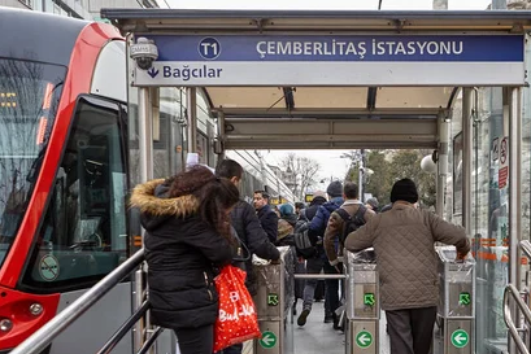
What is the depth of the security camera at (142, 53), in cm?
393.6
